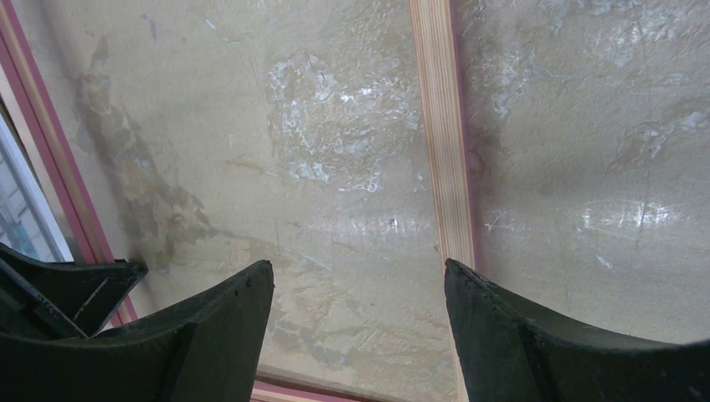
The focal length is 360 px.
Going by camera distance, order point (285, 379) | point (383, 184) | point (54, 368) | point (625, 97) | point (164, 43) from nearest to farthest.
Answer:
point (54, 368), point (625, 97), point (383, 184), point (164, 43), point (285, 379)

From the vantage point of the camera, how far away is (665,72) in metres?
0.142

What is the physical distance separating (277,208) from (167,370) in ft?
0.614

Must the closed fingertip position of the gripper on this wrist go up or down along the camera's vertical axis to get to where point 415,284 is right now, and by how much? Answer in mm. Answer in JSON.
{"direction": "down", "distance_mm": 22}

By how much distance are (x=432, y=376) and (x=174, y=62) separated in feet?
0.908

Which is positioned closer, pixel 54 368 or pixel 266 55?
pixel 54 368

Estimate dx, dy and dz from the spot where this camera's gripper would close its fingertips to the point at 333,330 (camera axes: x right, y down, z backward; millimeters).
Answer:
(-19, 66, -120)

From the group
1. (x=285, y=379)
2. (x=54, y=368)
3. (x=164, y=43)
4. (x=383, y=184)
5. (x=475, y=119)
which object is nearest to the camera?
(x=54, y=368)

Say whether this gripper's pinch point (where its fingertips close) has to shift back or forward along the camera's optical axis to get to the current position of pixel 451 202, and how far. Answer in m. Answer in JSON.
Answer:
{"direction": "forward", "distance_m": 0.046}

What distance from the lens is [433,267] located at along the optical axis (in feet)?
0.707

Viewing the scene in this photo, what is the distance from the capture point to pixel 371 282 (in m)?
0.238

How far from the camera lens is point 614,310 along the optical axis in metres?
0.180

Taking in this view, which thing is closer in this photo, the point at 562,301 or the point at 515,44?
the point at 515,44

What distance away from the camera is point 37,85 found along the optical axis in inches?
11.31

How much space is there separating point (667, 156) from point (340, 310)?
20.3cm

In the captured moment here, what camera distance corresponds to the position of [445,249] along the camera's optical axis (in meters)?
0.206

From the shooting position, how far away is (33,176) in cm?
37.5

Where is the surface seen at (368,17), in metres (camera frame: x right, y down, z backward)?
(0.004, -0.095, -0.183)

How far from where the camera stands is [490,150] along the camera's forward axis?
0.180 meters

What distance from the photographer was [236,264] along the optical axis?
290mm

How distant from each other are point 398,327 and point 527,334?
0.572ft

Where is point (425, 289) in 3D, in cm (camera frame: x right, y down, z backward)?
(3.9, 5.1, -22.2)

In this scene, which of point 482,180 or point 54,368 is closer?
point 54,368

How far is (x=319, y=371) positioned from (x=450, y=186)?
193 mm

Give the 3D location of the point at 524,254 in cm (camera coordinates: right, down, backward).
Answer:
(8.5, 2.5, -18.9)

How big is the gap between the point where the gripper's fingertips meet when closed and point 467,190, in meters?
0.077

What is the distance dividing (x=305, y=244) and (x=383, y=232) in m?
0.061
